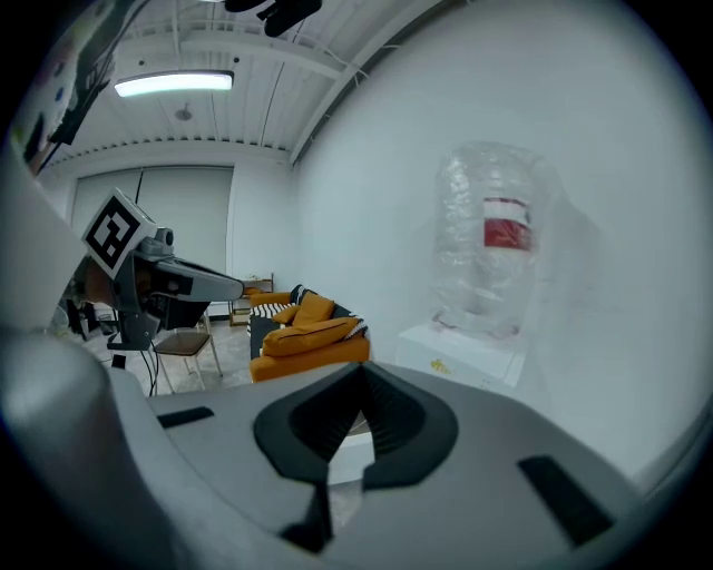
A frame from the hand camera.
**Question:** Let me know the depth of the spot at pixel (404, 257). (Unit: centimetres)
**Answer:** It's 78.9 centimetres away.

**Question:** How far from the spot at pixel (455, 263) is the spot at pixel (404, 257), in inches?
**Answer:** They're about 17.8 inches apart.

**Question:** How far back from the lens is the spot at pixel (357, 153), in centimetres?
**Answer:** 110.7 centimetres, roughly.

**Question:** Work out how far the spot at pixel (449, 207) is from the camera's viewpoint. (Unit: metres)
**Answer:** 0.350 metres or so.

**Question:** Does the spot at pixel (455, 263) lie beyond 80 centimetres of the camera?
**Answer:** No.

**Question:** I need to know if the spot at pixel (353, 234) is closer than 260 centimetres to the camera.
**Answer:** Yes.

